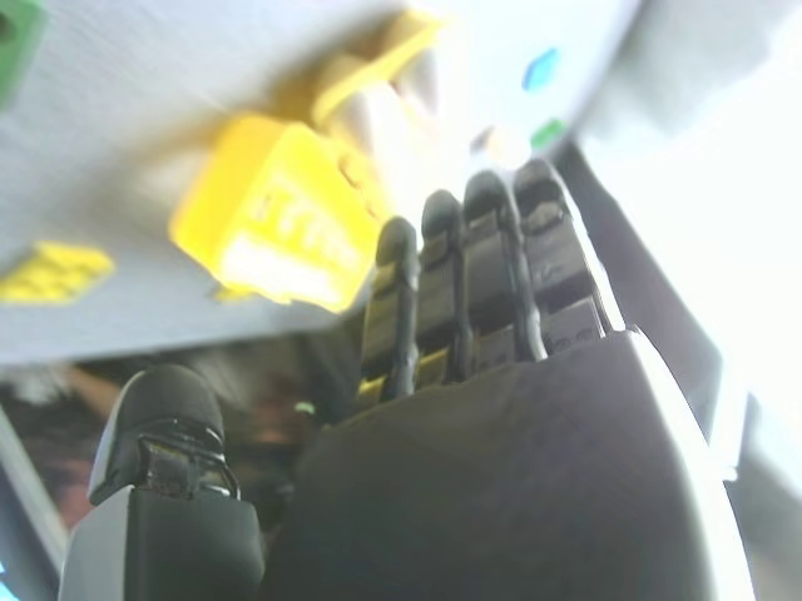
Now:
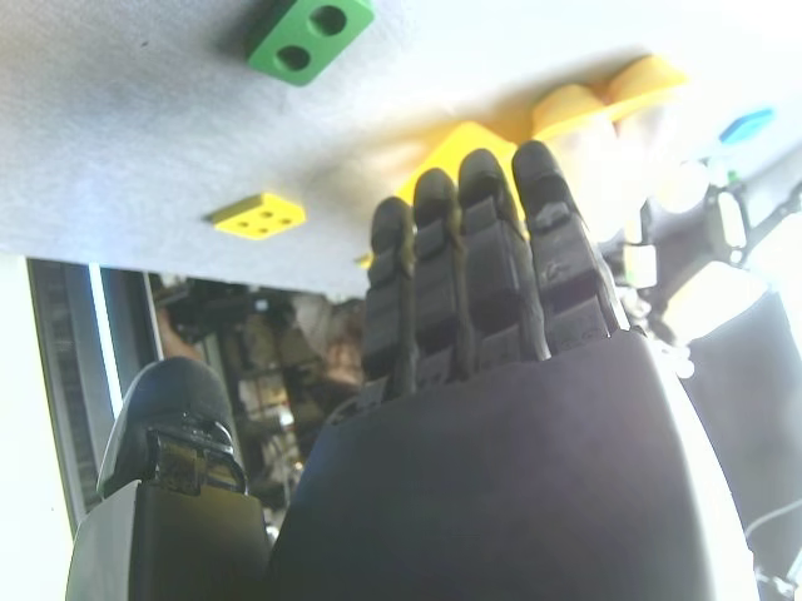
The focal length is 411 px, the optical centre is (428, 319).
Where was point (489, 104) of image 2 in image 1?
[259, 90]
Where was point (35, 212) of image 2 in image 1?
out of view
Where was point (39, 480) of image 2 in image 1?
out of view
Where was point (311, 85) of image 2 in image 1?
[21, 107]
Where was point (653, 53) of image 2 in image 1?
[405, 6]
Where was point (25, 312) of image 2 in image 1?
out of view
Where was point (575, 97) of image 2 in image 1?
[345, 65]
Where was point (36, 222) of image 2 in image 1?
out of view
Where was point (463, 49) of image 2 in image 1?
[190, 34]
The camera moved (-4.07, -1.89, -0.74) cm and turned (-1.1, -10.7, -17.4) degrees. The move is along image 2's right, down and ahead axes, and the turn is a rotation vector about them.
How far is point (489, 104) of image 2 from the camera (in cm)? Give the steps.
Match in image 1: (259, 90)
Lens distortion: small
Corrected for the turn = (259, 90) rotated by (1.1, 10.7, 17.4) degrees = (414, 62)
Disparity in x = 414 - 489 = -75 px
Pixels from centre = 414 - 428 = -14 px
Depth = (focal length · move right - pixels from centre · move ahead) / disparity = (411 · (-4.07) - (-14) · (-0.74)) / (-75) = (-1672.77 - 10.36) / (-75) = -1683.13 / (-75) = 22.4 cm
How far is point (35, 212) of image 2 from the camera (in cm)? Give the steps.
Match in image 1: out of view, so can't triangulate
Depth by eye ≈ 20.5 cm
